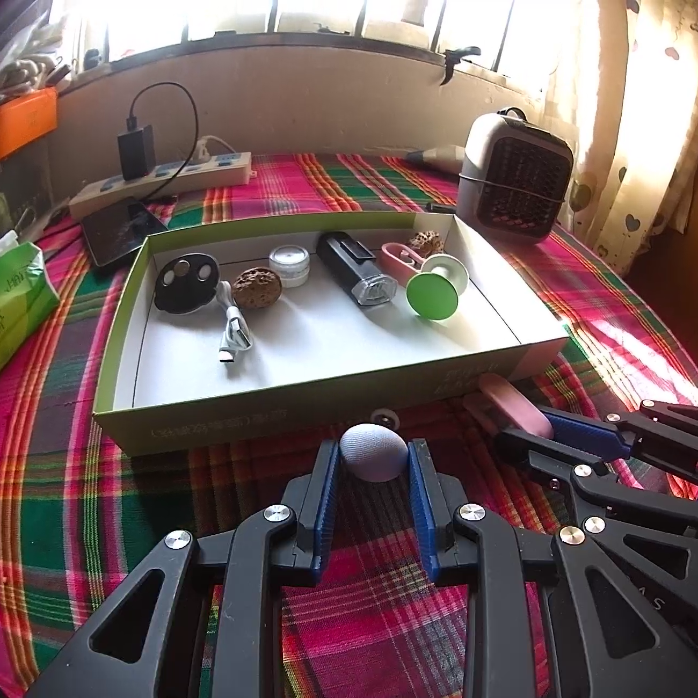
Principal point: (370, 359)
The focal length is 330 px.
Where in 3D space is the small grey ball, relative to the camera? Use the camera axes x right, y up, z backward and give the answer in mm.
(0, -29, -111)
